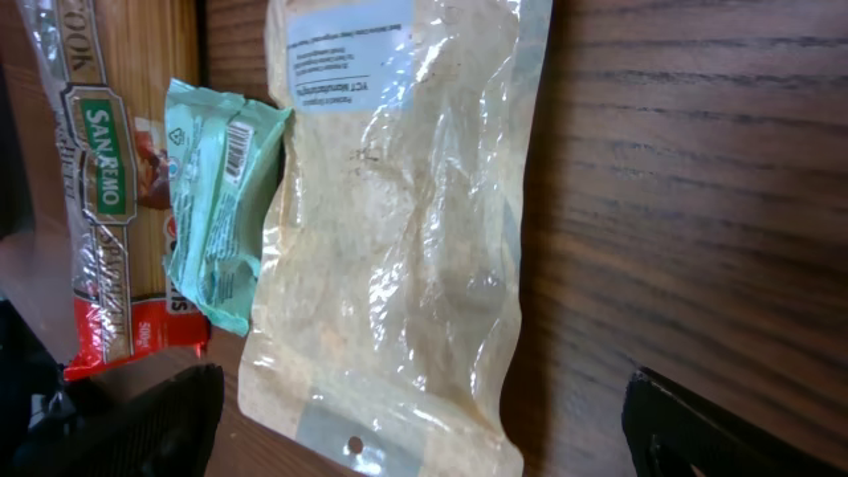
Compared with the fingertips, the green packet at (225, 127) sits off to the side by 97 millimeters left.
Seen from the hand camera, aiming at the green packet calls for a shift up.
